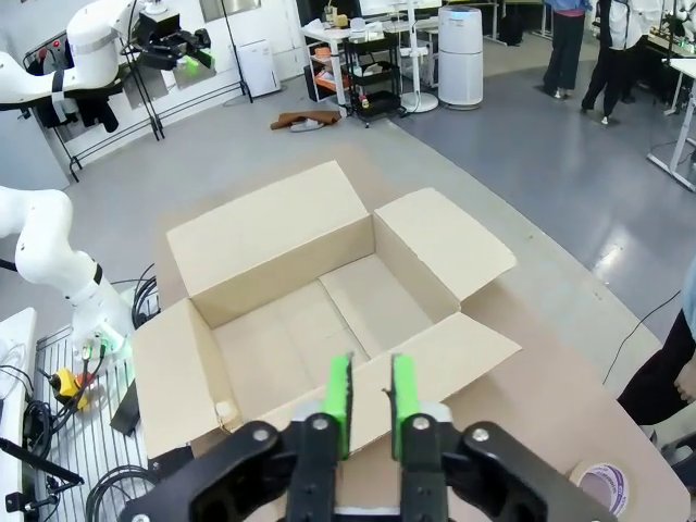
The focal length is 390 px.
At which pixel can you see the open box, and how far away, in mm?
(278, 256), 642 mm

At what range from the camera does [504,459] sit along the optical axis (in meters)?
0.081

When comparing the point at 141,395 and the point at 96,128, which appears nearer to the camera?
the point at 141,395

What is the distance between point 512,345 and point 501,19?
5.396m

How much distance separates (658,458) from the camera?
386 millimetres

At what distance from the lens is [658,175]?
2.187m

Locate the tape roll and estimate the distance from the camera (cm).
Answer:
(604, 483), 36.8 cm

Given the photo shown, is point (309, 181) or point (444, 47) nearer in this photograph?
point (309, 181)

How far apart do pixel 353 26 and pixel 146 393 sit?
3004 millimetres

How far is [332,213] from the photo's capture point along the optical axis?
2.211 ft

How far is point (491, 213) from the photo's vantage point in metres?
2.089

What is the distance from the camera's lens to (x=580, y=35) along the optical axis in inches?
104.26

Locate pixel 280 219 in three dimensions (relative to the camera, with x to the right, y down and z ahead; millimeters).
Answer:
(-118, -89, 660)

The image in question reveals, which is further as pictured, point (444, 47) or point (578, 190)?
point (444, 47)

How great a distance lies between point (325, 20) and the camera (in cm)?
296.4

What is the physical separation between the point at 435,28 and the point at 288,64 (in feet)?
5.682

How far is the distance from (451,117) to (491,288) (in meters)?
2.674

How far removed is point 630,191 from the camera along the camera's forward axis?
6.881ft

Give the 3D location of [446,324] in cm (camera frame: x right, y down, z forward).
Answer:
(13.1, 7.2, 50.3)
